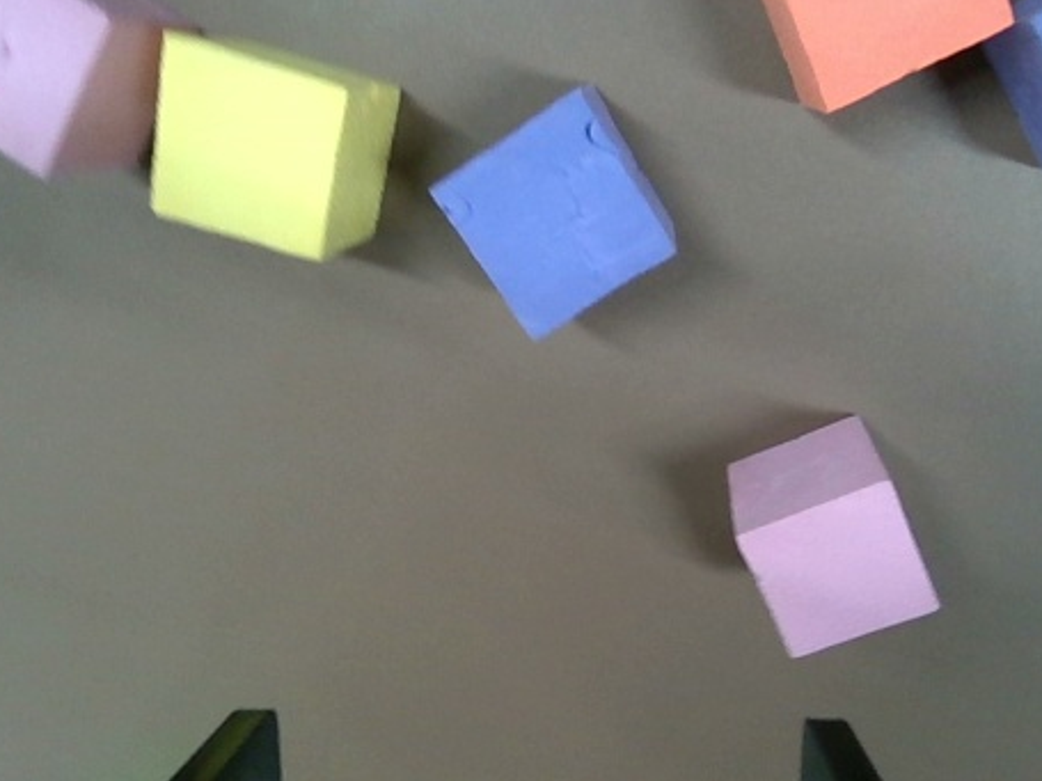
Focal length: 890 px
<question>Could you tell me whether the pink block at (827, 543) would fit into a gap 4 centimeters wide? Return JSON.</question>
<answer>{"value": false}</answer>
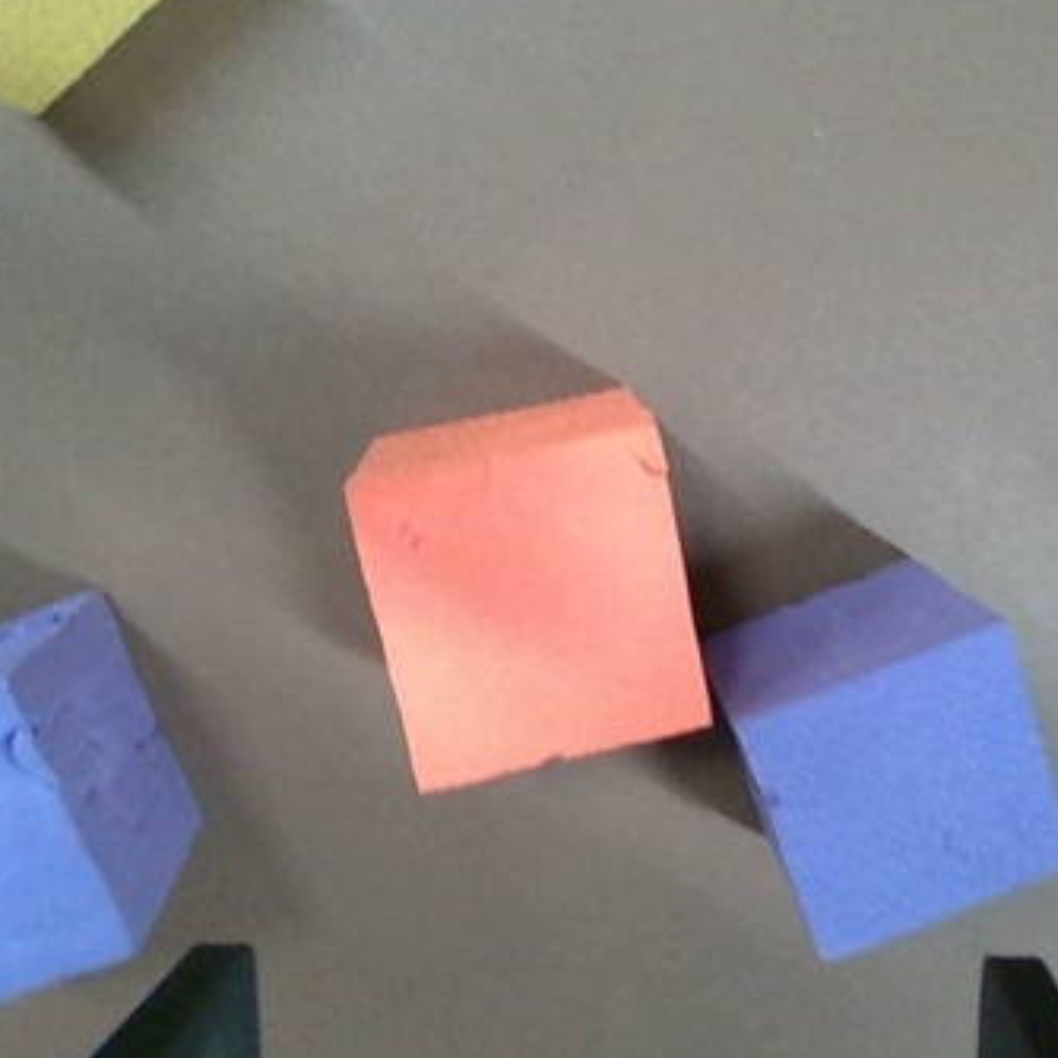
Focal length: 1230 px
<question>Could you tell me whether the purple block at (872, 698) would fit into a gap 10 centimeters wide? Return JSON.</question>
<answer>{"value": true}</answer>
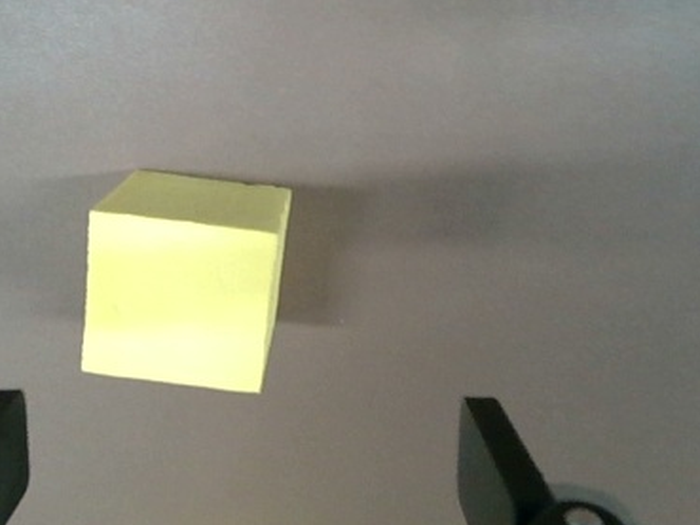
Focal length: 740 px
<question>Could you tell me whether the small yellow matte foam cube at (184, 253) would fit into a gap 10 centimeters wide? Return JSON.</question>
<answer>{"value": true}</answer>
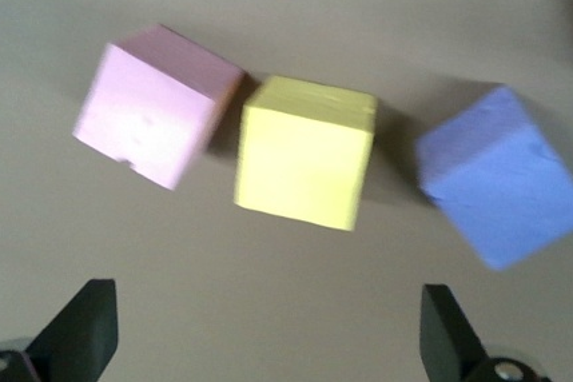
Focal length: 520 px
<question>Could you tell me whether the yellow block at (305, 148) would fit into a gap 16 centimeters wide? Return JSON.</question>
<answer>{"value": true}</answer>
